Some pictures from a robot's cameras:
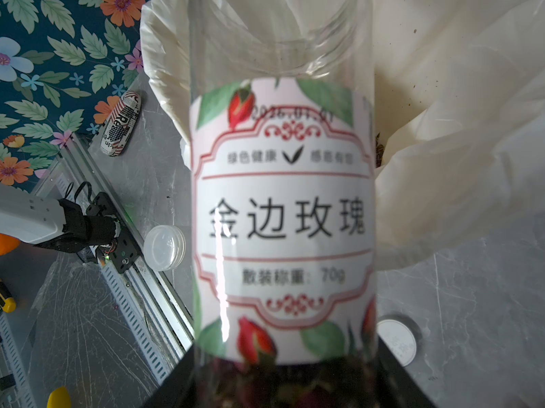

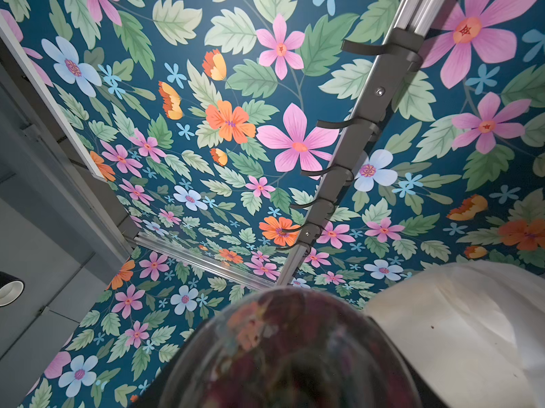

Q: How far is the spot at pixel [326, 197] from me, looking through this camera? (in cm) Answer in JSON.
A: {"answer_cm": 37.1}
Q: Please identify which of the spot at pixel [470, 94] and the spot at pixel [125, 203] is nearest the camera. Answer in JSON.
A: {"answer": "spot at pixel [470, 94]"}
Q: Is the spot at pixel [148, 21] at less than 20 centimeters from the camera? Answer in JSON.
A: {"answer": false}
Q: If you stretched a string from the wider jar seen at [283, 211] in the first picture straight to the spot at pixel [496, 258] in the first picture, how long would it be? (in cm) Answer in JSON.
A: {"answer_cm": 41.9}
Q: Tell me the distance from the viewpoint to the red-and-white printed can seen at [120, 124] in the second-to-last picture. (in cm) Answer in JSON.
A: {"answer_cm": 57.3}
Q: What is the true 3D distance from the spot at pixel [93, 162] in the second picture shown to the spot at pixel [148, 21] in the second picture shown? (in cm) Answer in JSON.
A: {"answer_cm": 49.1}
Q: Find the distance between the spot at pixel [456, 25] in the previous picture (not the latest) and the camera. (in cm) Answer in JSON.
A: {"answer_cm": 18.1}
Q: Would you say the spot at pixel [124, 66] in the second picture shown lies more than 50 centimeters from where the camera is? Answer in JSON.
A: {"answer": false}
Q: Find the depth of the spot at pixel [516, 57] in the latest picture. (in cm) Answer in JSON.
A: {"answer_cm": 21.1}
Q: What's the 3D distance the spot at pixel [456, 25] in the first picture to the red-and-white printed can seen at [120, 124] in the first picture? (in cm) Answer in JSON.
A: {"answer_cm": 65.8}
